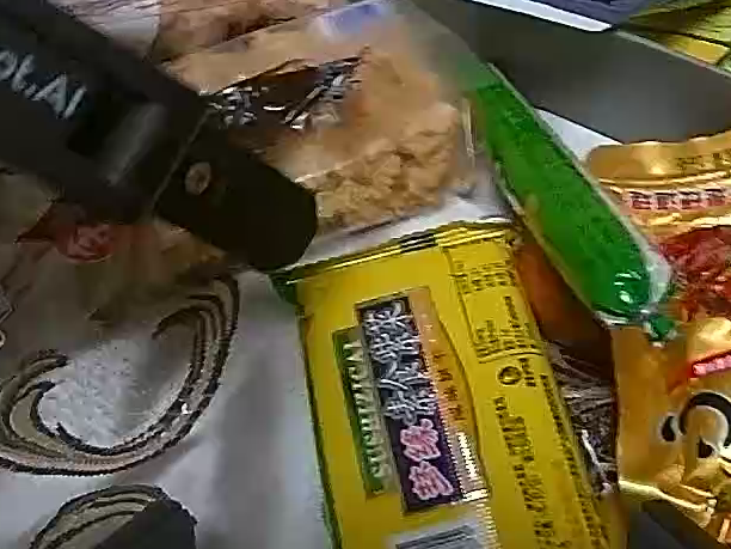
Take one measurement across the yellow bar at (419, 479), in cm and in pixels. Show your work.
Actual span ≈ 5.1 cm
Opposite edges: (325, 507), (573, 436)
Apparent span = sqrt((573 - 325)^2 + (507 - 436)^2) = 258 px
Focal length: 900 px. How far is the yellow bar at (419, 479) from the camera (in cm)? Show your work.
Distance = focal length * actual span / apparent span = 900 * 5.1 / 258 = 17.8 cm
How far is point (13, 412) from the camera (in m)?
0.185
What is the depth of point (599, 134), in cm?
24.6
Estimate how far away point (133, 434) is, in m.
0.184
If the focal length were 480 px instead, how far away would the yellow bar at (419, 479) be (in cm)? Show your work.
Distance = focal length * actual span / apparent span = 480 * 5.1 / 258 = 9.5 cm
